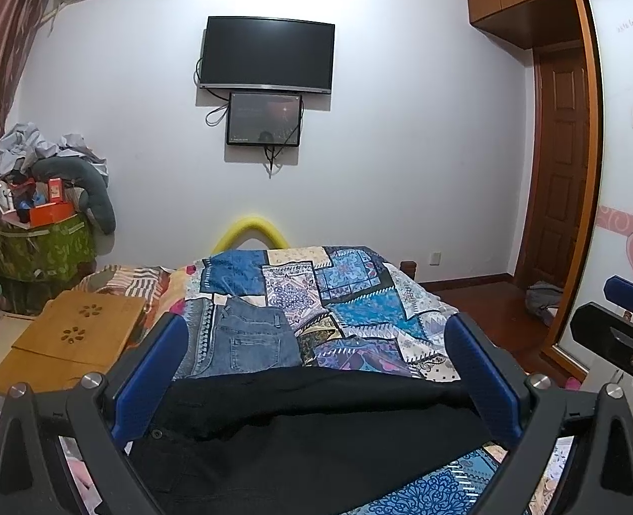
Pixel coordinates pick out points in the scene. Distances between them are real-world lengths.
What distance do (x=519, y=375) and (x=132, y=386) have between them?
4.41 inches

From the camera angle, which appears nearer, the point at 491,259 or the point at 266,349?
the point at 266,349

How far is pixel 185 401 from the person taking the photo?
423mm

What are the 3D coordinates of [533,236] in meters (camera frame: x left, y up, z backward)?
(-1.712, 0.126, -1.997)

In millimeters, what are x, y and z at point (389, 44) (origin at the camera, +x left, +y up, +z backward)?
(-451, 1274, -1502)

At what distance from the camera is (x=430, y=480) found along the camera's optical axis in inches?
10.31

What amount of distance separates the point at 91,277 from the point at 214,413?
0.921 meters

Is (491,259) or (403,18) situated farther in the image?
(491,259)

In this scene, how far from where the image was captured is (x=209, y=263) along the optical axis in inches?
39.39

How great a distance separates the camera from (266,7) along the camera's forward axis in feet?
4.226

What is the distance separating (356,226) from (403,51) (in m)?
1.151

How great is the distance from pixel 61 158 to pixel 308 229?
148.6cm

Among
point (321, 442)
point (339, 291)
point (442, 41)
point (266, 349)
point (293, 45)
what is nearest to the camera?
point (321, 442)

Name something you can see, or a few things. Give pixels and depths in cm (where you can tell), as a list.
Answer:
- wooden lap table (69, 341): 56.7 cm
- patchwork bedspread (355, 301)

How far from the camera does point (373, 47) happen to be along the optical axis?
4.900 ft

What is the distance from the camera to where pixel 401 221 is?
1915mm

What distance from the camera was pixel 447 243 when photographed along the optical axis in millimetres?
2066

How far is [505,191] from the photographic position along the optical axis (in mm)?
2051
